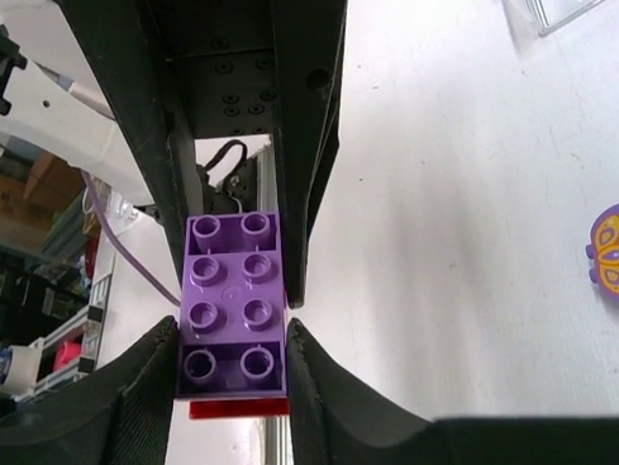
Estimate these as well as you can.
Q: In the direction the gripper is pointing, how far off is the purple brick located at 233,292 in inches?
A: about 0.4 in
